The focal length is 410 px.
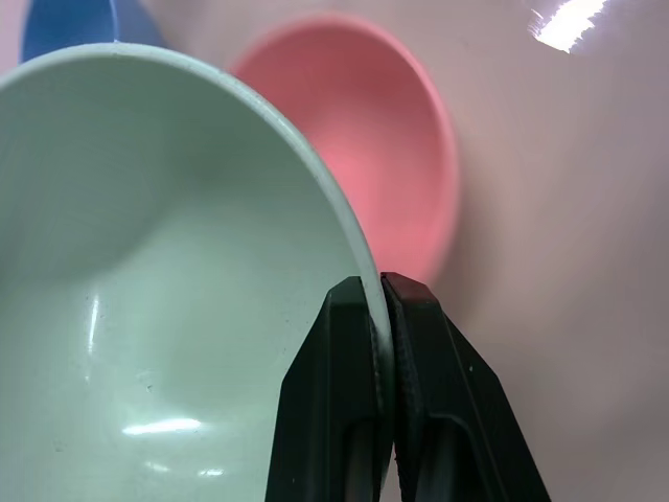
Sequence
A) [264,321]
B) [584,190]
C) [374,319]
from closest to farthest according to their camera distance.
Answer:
[374,319], [264,321], [584,190]

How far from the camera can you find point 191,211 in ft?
0.395

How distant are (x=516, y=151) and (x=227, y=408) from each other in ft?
0.510

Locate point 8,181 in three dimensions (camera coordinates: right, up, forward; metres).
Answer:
(-0.092, 0.020, 0.115)

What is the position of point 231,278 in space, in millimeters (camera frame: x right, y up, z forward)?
(-30, -8, 122)

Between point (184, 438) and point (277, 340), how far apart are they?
1.95 inches

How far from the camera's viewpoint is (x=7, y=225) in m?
0.123

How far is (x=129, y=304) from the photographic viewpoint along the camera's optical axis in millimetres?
136

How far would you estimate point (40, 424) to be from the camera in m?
0.133

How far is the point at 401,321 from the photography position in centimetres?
7.1

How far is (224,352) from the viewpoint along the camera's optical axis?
0.416 feet

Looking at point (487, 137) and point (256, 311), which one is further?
point (487, 137)

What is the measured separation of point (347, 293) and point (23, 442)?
0.420 feet

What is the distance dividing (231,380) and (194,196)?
0.057 metres

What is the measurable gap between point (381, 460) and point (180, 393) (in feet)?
0.294

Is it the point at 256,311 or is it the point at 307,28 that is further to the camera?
the point at 307,28

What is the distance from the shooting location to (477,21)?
18.5cm

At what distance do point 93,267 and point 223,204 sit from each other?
0.057 metres

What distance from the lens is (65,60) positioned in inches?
3.24

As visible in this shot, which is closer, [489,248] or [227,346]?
[227,346]

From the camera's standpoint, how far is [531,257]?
180 mm

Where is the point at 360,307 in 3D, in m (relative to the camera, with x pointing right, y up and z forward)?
(0.004, -0.010, 0.073)

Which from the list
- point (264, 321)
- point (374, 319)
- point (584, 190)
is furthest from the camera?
point (584, 190)
